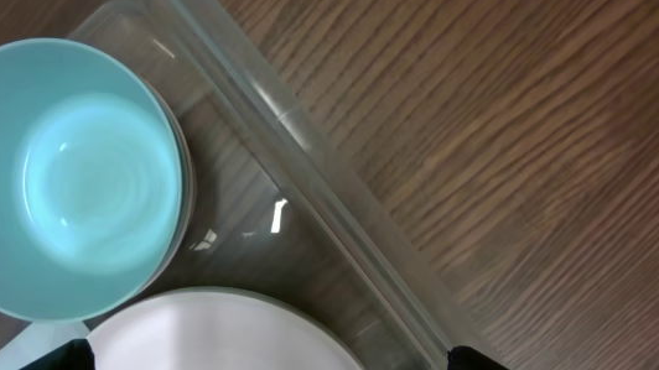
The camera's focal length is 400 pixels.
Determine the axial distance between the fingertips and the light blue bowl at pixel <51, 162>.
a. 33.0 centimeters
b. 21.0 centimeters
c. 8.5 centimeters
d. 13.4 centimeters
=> d.
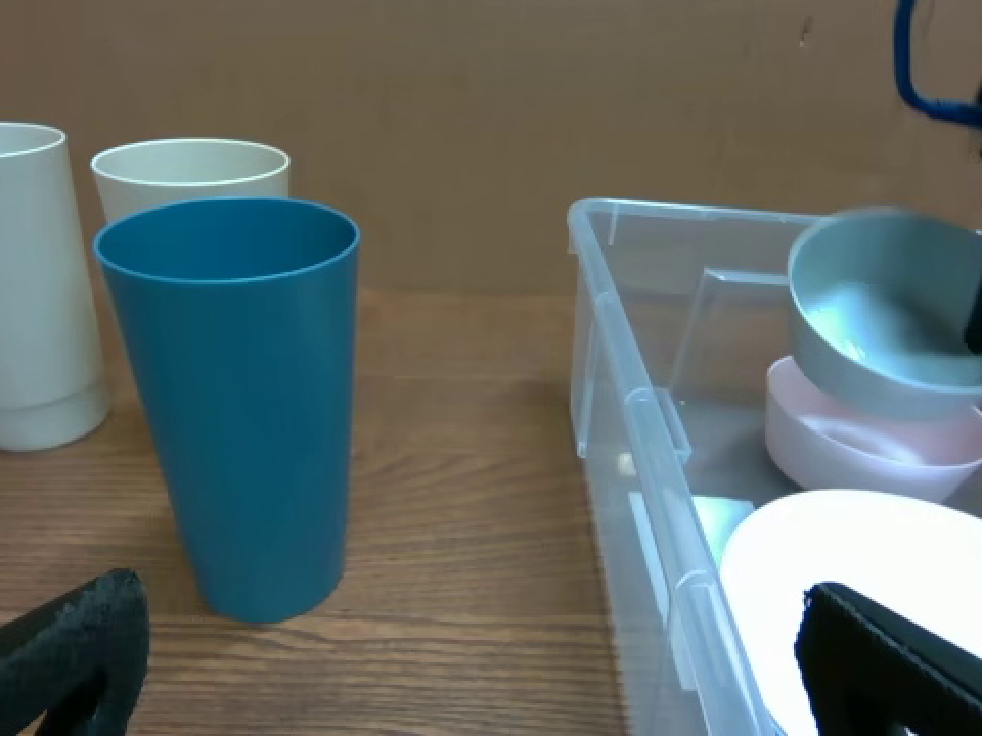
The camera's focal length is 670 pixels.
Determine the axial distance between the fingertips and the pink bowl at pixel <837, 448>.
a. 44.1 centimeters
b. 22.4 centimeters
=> b.
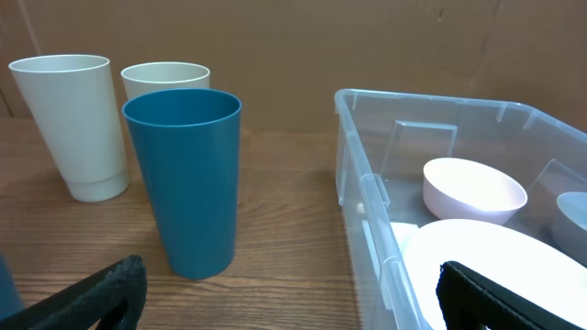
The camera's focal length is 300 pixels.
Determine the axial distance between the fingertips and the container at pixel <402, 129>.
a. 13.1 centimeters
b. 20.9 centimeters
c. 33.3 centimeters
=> c.
